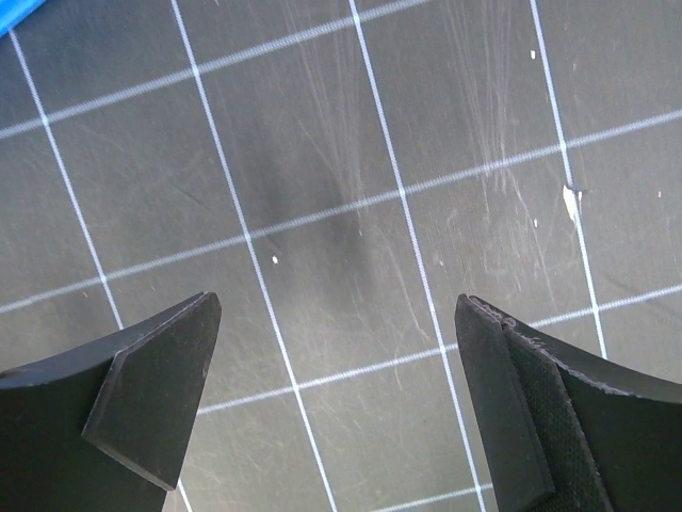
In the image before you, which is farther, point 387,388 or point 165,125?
point 387,388

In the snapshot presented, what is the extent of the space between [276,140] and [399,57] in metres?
0.091

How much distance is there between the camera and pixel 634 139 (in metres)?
0.256

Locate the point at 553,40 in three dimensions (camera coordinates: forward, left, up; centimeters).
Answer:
(25.0, -12.8, 13.0)

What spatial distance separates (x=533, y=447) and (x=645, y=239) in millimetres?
239

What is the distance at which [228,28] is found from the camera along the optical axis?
0.836ft

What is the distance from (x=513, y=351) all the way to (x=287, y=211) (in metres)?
0.194

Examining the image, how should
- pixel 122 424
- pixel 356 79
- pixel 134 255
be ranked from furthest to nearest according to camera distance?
pixel 134 255 > pixel 356 79 > pixel 122 424

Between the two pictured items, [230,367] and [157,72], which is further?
[230,367]

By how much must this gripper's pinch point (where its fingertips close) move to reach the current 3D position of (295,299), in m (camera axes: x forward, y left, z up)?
(0.130, 0.029, -0.011)

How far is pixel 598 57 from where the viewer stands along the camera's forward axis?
0.821 feet

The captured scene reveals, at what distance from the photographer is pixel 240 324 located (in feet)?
0.929

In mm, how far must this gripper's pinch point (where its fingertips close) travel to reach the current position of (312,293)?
130

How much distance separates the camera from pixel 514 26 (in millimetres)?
249

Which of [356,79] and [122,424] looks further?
[356,79]

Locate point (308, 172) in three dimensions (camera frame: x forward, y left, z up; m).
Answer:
(0.266, 0.022, 0.053)

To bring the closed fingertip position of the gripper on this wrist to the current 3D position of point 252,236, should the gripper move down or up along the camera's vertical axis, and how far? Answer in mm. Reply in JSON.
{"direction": "up", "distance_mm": 31}

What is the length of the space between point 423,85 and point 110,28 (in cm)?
19.8

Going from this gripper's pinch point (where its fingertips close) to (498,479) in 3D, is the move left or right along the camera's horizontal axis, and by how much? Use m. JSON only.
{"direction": "right", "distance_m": 0.044}

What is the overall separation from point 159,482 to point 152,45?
0.831ft

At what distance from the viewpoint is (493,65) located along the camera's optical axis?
0.253m

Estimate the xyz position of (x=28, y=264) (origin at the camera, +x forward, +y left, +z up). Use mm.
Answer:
(281, 214, -6)

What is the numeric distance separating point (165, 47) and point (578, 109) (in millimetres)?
259

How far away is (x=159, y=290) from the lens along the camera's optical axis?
0.281 m

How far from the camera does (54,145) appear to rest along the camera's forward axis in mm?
269

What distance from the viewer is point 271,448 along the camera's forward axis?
0.296 metres

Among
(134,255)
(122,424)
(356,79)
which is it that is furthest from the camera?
(134,255)
